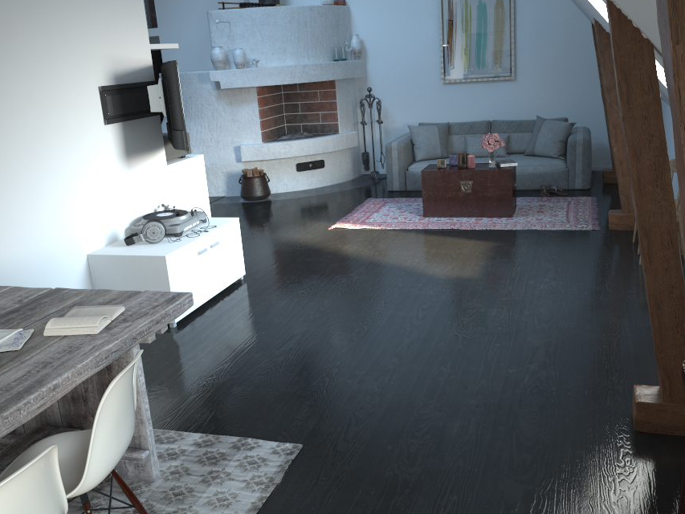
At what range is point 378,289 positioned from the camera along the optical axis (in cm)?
527

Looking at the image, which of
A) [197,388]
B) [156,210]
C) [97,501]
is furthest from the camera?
[156,210]

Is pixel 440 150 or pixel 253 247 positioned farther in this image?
pixel 440 150

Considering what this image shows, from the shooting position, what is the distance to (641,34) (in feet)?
8.79

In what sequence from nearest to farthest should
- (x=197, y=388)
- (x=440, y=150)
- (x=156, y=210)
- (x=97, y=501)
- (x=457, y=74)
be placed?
(x=97, y=501) → (x=197, y=388) → (x=156, y=210) → (x=440, y=150) → (x=457, y=74)

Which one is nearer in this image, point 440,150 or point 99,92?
point 99,92

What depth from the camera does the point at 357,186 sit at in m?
9.37

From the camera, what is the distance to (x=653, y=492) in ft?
8.86

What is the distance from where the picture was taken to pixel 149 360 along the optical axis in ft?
14.2

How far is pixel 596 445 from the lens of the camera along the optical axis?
120 inches

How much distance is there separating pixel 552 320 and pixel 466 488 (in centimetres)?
188

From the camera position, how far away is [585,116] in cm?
908

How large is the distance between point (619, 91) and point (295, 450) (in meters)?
2.05

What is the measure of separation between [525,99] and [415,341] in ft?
19.5

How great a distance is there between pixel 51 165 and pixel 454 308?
2744 mm

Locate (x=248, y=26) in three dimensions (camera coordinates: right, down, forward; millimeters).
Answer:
(-1158, -2841, 8817)

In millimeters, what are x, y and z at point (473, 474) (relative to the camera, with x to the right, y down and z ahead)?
(539, 894, 2923)

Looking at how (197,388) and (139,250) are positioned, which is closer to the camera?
(197,388)

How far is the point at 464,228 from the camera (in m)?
6.80

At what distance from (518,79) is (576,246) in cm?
396

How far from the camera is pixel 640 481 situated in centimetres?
278

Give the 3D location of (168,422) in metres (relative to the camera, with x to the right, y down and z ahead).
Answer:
(-0.86, 0.82, 3.57)

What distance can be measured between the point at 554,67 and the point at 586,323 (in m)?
5.61
